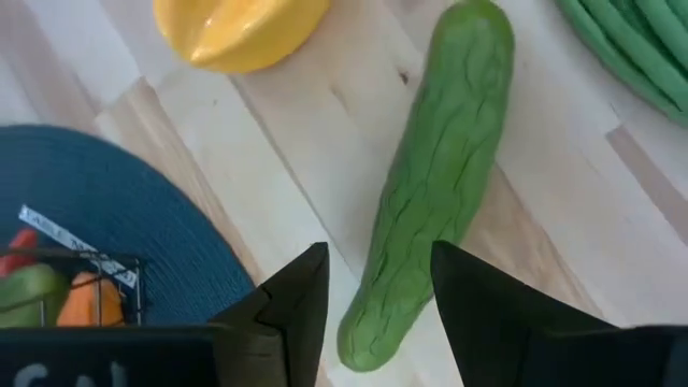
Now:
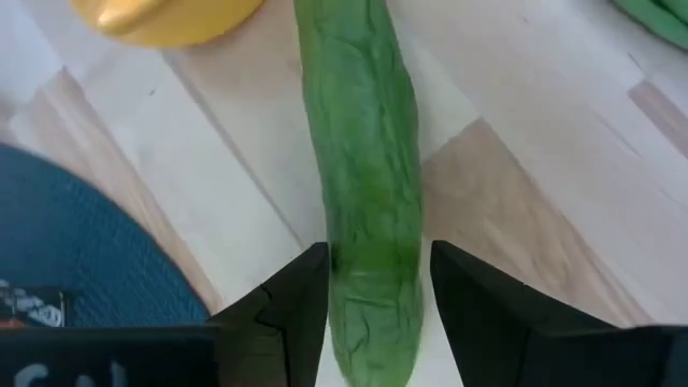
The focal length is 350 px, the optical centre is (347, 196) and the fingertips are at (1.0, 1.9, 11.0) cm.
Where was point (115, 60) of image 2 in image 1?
[186, 75]
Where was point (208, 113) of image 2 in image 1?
[260, 124]
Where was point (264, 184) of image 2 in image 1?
[304, 185]
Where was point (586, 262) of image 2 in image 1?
[557, 268]
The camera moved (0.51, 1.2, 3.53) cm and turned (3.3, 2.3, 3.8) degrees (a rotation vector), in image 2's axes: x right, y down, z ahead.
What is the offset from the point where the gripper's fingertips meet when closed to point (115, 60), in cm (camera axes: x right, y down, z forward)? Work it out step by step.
Match in image 1: (186, 75)
Lens distortion: small
With the camera's turn undone = (186, 75) rotated by (-3.3, -2.3, -3.8) degrees = (165, 106)
Parallax in x = 165 - 115 = 50 px
Pixels from centre = 165 - 347 = -182 px
Depth = (focal length · move right - pixels from centre · move ahead) / parallax = (350 · 0.51 - (-182) · 3.53) / 50 = (178.5 - (-642.46)) / 50 = 820.96 / 50 = 16.4 cm
Right of the camera ≈ -11.0 cm
Down from the camera ≈ -6.5 cm
Offset = (right, down, depth) - fingertips = (-11.0, -6.5, 16.4) - (1.0, 1.9, 11.0) = (-12.0, -8.4, 5.4) cm
Between the fingers? no
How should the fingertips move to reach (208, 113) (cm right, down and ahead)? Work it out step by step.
Match in image 1: (260, 124)
Lens distortion: small
With the camera's turn undone = (260, 124) rotated by (-3.3, -2.3, -3.8) degrees = (242, 150)
Parallax in y = 150 - 113 = 37 px
Pixels from centre = 150 - 196 = -46 px
Depth = (focal length · move down - pixels from centre · move ahead) / parallax = (350 · 1.2 - (-46) · 3.53) / 37 = (420 - (-162.38)) / 37 = 582.38 / 37 = 15.7 cm
Right of the camera = (x - centre x) · depth / focal length = (208 - 347) · 15.7 / 350 = -6.2 cm
Down from the camera = (y - centre y) · depth / focal length = (113 - 196) · 15.7 / 350 = -3.7 cm
Offset = (right, down, depth) - fingertips = (-6.2, -3.7, 15.7) - (1.0, 1.9, 11.0) = (-7.2, -5.6, 4.7) cm
Between the fingers? no
